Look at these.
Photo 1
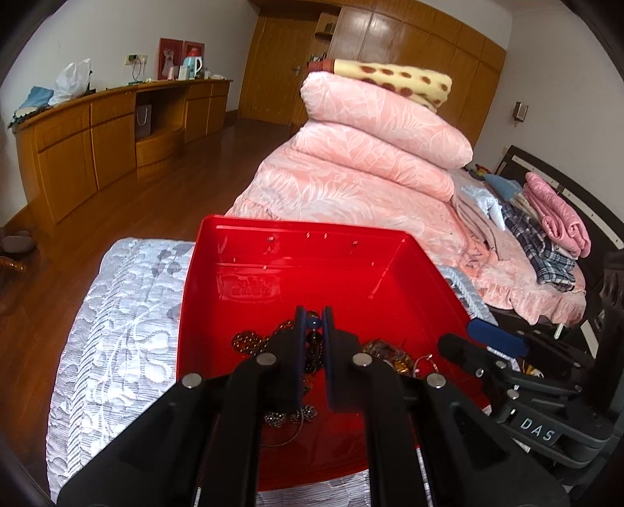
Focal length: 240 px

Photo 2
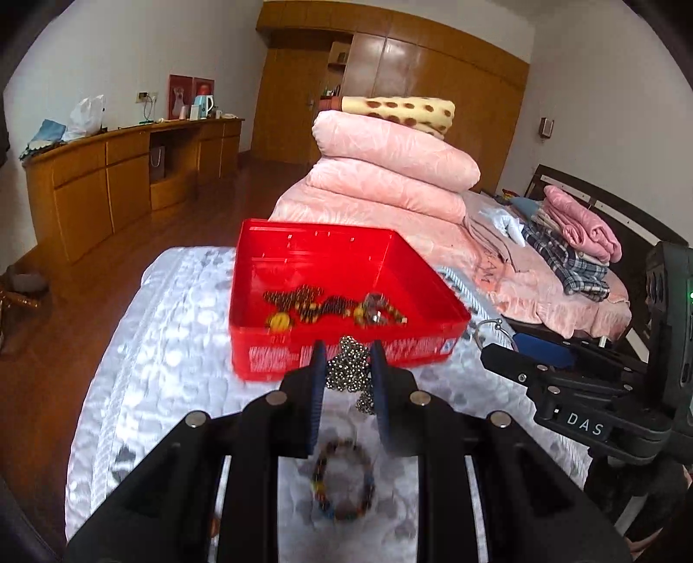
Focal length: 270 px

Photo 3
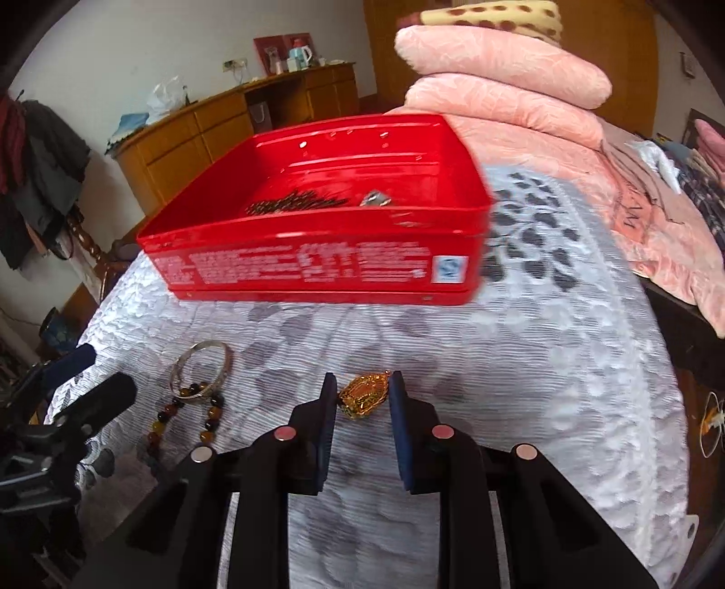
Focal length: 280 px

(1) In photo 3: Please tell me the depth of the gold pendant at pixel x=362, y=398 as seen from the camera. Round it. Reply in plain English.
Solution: Roughly 12 centimeters from the viewpoint.
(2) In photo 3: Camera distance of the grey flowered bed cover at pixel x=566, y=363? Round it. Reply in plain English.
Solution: About 13 centimeters.
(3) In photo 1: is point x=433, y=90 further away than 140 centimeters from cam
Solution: no
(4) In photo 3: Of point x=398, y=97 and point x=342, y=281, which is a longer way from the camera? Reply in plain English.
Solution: Point x=398, y=97, it's more distant.
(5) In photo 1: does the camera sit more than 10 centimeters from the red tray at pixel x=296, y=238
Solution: yes
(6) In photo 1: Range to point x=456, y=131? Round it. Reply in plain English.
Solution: Maybe 69 centimeters.
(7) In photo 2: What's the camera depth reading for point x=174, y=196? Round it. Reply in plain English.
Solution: That's 156 centimeters.
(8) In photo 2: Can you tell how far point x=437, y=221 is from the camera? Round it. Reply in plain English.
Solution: It's roughly 96 centimeters from the lens.
